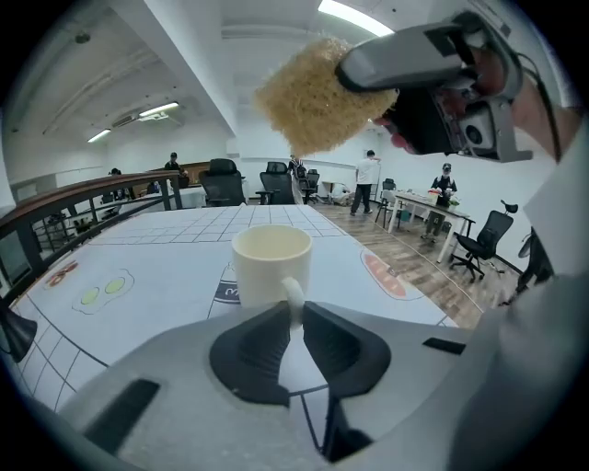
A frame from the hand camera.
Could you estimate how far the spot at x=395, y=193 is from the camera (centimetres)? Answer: 253.6
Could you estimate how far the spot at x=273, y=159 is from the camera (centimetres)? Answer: 426.1
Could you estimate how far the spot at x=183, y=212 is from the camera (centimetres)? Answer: 56.0
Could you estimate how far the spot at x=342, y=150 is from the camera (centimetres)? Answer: 462.4
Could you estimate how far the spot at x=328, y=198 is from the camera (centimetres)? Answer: 511.0
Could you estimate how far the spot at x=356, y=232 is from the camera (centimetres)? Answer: 251.4
